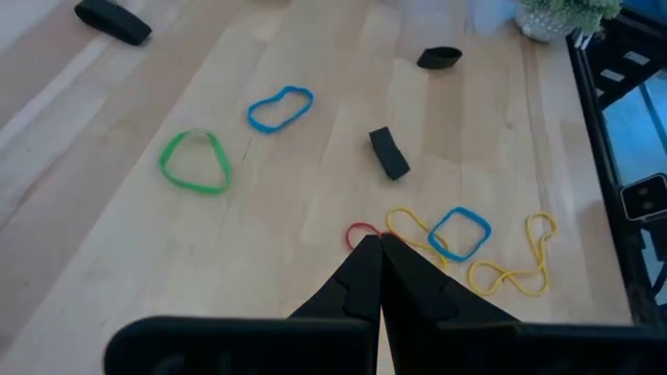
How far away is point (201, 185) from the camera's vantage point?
26.8 cm

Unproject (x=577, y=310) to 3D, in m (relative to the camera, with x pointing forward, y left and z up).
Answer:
(0.307, -0.222, -0.110)

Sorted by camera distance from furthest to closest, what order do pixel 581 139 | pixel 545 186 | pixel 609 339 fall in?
pixel 581 139 > pixel 545 186 > pixel 609 339

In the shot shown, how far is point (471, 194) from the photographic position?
340 mm

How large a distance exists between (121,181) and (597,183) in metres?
0.500

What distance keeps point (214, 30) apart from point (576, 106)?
1.590 ft

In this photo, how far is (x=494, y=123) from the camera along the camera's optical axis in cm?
40.4

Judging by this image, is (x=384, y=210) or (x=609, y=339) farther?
(x=384, y=210)

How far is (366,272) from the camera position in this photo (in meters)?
0.077

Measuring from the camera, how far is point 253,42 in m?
0.361

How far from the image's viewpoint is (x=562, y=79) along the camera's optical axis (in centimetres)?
49.5

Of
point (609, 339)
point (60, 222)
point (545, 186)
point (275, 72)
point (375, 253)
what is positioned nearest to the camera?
point (609, 339)

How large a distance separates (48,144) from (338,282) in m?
0.287

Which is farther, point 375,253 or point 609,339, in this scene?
point 375,253

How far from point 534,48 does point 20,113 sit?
0.628m

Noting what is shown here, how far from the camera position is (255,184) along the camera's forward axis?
0.924ft

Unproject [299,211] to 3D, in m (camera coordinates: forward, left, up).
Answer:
(0.280, 0.031, -0.017)

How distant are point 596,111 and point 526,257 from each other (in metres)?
0.298

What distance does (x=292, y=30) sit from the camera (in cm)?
38.6

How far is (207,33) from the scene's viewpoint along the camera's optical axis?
0.349m

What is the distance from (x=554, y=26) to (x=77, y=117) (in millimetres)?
591

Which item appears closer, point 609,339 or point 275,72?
point 609,339

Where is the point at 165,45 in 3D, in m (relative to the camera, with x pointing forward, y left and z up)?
(0.326, 0.167, 0.142)
